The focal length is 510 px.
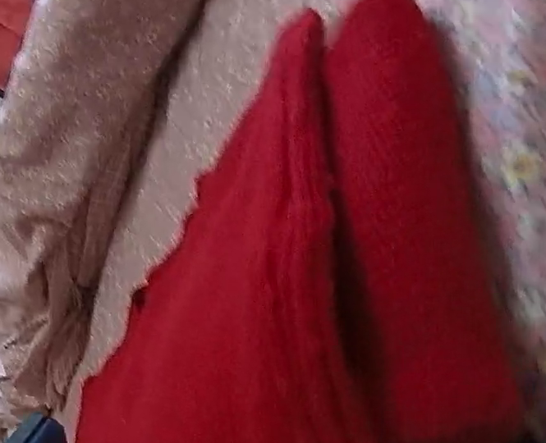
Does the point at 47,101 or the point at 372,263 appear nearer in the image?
the point at 372,263

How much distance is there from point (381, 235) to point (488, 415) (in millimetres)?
44

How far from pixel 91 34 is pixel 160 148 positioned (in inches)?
5.06

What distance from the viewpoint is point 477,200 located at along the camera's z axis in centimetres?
11.9

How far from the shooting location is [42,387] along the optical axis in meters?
0.747

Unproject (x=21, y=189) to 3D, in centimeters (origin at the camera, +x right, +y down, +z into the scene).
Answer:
(-28.1, -4.2, 51.8)

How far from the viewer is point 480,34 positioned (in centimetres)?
13.0

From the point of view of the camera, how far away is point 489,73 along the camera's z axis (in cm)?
12.2

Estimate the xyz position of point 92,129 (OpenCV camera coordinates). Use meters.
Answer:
(-0.178, -0.094, 0.472)

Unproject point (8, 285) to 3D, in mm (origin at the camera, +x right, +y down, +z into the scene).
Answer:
(-356, 78, 609)

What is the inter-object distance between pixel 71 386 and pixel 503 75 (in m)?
0.744

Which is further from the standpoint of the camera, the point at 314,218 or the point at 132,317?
the point at 132,317

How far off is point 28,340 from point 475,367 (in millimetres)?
725

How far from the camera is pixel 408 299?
0.098 meters

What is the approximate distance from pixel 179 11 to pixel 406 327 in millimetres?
411

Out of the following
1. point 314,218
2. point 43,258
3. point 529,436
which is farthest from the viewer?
point 43,258

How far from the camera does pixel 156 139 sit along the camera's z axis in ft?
1.589

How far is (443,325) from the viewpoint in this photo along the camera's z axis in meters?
0.093

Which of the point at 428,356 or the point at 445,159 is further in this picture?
the point at 445,159

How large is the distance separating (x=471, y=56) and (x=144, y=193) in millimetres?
397

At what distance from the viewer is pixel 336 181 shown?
0.402ft

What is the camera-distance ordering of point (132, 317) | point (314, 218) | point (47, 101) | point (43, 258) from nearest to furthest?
1. point (314, 218)
2. point (132, 317)
3. point (47, 101)
4. point (43, 258)

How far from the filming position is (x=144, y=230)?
1.513 ft
